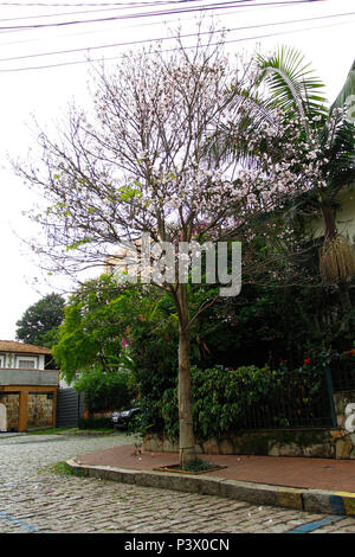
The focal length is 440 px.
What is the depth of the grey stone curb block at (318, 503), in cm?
440.2
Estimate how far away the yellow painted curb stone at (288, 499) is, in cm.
464.8
